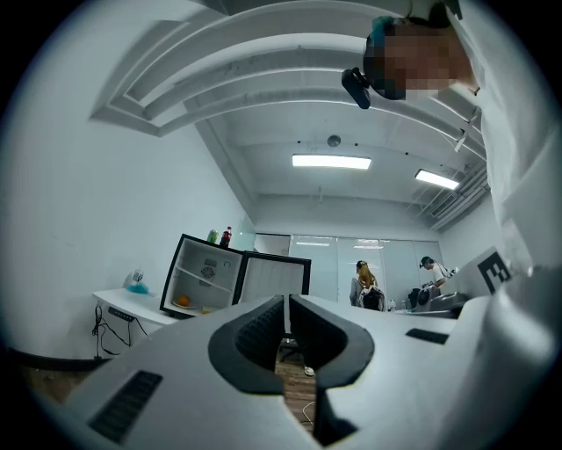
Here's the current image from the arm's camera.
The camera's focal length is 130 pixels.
From where the picture was taken, point x=199, y=297 is about seventy-three centimetres away.
The picture puts point x=183, y=272 at a depth of seventy-three centimetres.
From where the picture was taken, point x=170, y=155 is about ninety-three centimetres away.
From the lens, point x=204, y=137 is about one hundred thirty-nine centimetres away.
Measured from the camera, point x=400, y=203 is two hundred seventy-five centimetres away.
